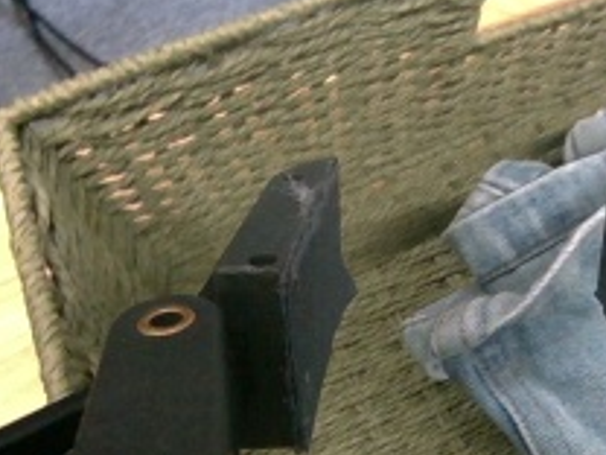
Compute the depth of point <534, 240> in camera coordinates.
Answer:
The camera is 204mm from point <534, 240>.
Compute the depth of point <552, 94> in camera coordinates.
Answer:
The camera is 279mm from point <552, 94>.
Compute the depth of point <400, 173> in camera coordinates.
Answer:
The camera is 285mm from point <400, 173>.
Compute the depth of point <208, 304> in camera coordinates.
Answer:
The camera is 77mm from point <208, 304>.
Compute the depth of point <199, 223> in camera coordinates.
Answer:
The camera is 260mm from point <199, 223>.
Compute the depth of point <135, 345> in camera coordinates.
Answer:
The camera is 72mm from point <135, 345>.
